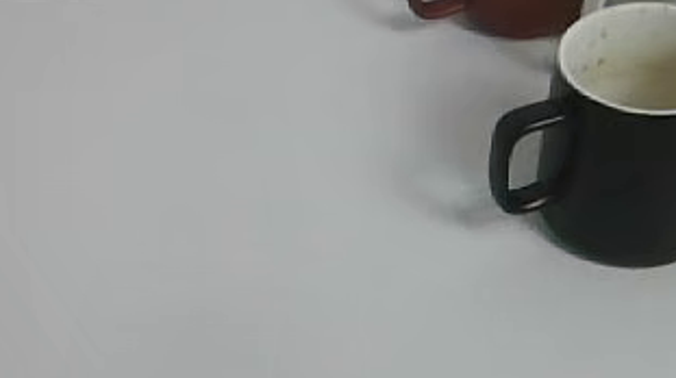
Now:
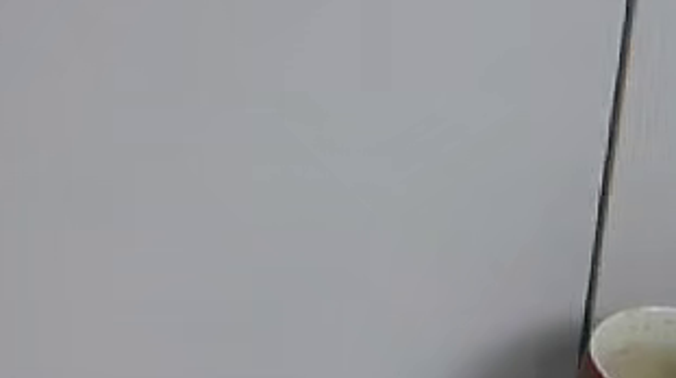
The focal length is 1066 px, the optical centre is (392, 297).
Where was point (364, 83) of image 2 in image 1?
out of view
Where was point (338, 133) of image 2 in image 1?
out of view
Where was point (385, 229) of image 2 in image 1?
out of view
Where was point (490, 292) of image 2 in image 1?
out of view
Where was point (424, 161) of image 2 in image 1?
out of view
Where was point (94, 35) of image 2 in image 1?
out of view
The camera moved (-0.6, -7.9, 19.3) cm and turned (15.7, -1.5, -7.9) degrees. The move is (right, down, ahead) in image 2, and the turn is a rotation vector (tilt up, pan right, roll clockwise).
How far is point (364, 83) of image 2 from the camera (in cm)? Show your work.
In image 1: out of view, so can't triangulate
Depth ~ 44.9 cm
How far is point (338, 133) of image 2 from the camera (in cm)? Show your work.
In image 1: out of view, so can't triangulate
Depth ~ 46.0 cm
